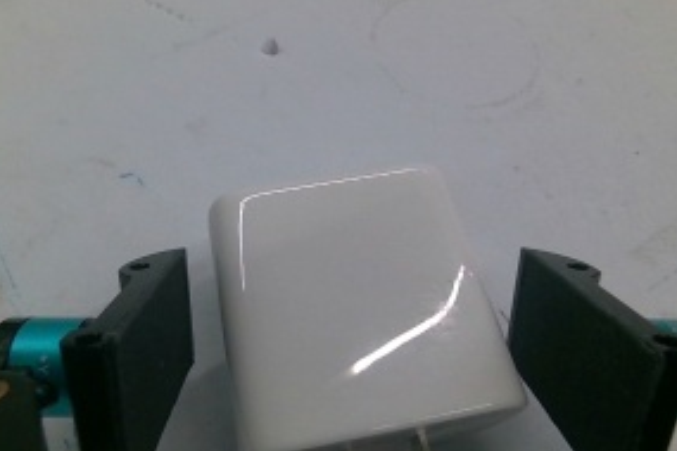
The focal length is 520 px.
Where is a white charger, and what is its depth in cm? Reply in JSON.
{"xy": [371, 361], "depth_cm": 8.6}
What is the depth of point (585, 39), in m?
0.157
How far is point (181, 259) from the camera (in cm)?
9.4
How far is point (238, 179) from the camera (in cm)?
13.1
